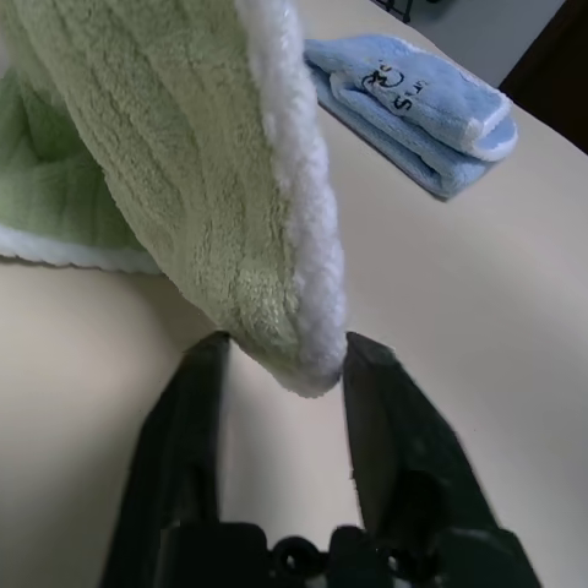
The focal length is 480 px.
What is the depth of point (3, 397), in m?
0.14
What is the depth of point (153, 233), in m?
0.14
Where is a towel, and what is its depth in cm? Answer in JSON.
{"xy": [444, 125], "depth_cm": 31.9}
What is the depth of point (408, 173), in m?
0.34
